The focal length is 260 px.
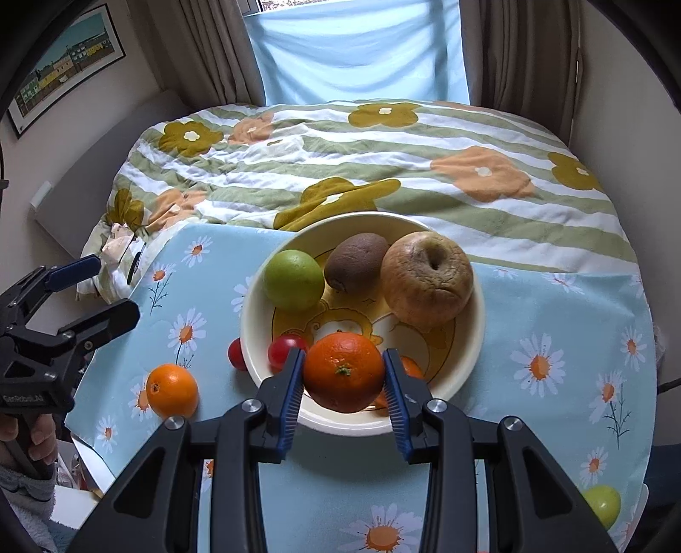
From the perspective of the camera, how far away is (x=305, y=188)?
662mm

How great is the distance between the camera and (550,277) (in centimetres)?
23.6

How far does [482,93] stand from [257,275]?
1356mm

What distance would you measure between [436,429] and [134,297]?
39.6 cm

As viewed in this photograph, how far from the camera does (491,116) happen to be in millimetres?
716

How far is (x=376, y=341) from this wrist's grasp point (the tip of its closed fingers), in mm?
89

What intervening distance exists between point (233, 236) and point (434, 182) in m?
0.469

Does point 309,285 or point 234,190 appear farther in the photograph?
point 234,190

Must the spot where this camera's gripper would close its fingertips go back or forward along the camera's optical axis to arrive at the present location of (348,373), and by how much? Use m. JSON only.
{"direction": "back", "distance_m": 0.031}

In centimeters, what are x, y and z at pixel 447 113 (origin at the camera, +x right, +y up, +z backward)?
(39.4, 65.2, -74.2)

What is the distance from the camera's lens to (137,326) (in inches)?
11.10

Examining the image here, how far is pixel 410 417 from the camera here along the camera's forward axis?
0.070 meters

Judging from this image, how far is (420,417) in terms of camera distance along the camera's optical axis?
7.1 centimetres

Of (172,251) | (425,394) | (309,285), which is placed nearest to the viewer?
(425,394)

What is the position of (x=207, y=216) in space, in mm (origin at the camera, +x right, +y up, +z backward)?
(-413, 227, -707)

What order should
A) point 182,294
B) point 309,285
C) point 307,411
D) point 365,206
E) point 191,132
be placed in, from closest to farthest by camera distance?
point 307,411 < point 309,285 < point 182,294 < point 365,206 < point 191,132

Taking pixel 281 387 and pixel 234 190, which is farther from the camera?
pixel 234 190

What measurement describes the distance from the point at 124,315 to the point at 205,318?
16.5 centimetres

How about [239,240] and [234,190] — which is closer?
[239,240]

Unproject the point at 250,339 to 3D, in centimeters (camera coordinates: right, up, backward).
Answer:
(-7.5, -4.1, -20.7)

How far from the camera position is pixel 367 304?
23.3 centimetres

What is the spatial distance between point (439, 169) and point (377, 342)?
0.576 metres

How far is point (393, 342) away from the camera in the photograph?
0.210 metres

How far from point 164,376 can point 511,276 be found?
35.0 centimetres

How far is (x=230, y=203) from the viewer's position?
71.2cm

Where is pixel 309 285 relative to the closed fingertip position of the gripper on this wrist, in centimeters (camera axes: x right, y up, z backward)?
(-2.6, 4.1, -7.9)

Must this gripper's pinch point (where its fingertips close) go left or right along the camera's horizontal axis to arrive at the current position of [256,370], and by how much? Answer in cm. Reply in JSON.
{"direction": "left", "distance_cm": 6.6}
